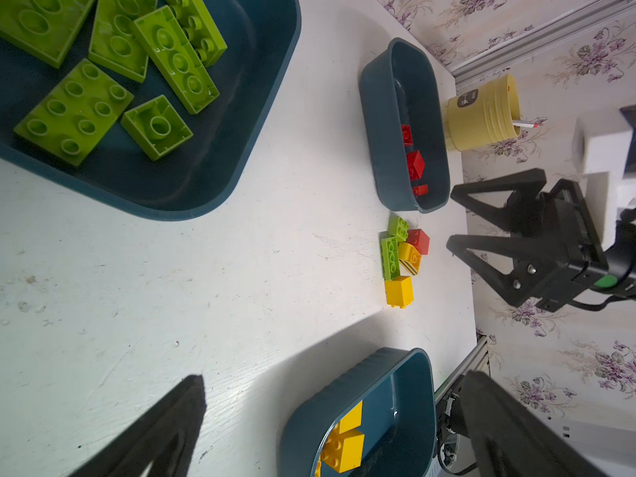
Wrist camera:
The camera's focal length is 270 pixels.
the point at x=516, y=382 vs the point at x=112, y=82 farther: The point at x=516, y=382
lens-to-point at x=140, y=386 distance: 21 centimeters
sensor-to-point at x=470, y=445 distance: 58 centimeters
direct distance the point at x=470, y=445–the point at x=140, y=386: 69 centimeters
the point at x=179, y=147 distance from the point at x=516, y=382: 97 centimeters
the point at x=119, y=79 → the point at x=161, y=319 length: 17 centimeters
